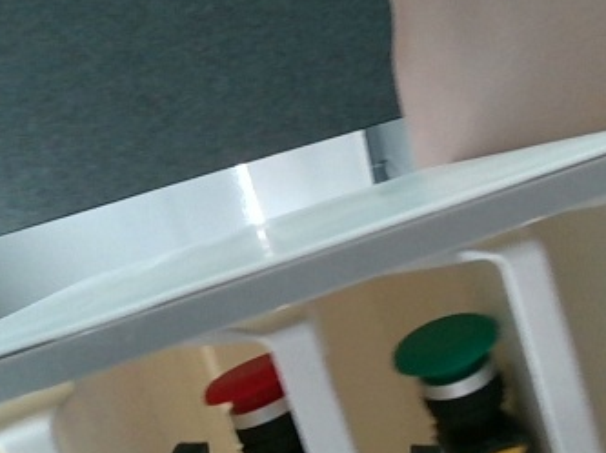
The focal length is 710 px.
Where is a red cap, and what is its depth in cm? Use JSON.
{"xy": [248, 386], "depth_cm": 24.3}
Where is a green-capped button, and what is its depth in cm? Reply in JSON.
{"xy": [446, 350], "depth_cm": 24.4}
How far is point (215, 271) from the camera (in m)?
0.199
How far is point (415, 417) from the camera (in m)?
0.261
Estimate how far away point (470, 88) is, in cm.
45.1
